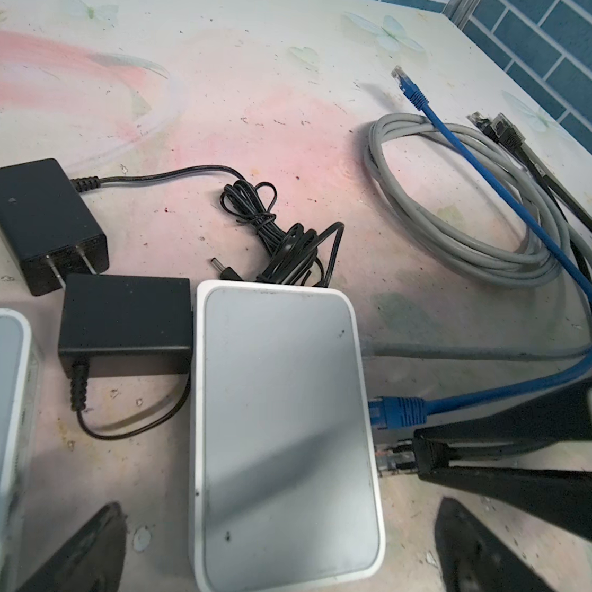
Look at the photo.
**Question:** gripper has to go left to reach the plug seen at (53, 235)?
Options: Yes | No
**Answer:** Yes

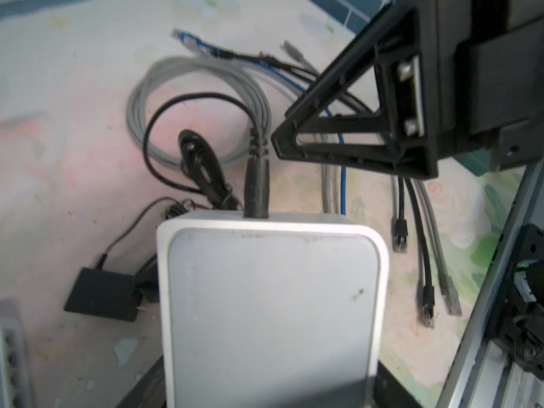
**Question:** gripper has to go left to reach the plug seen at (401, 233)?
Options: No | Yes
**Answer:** No

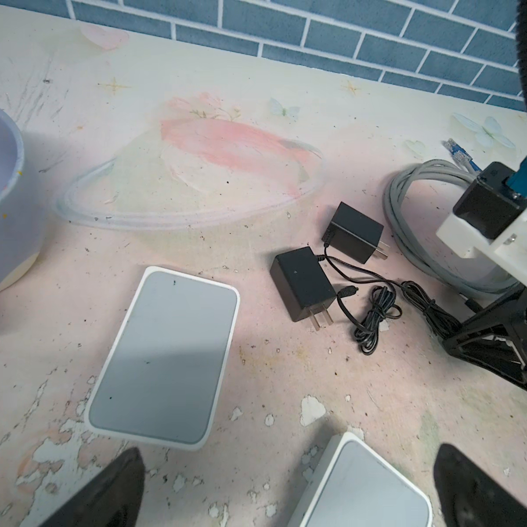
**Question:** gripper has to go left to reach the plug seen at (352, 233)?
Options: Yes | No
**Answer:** No

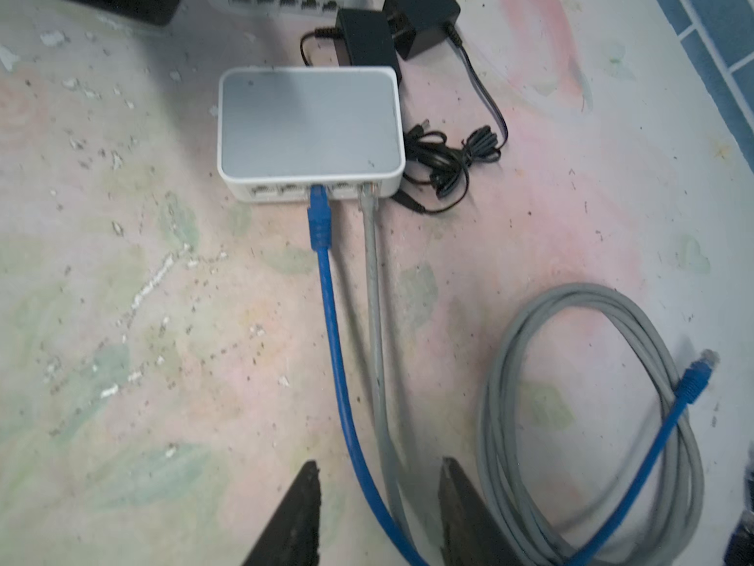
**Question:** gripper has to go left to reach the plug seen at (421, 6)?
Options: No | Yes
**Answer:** No

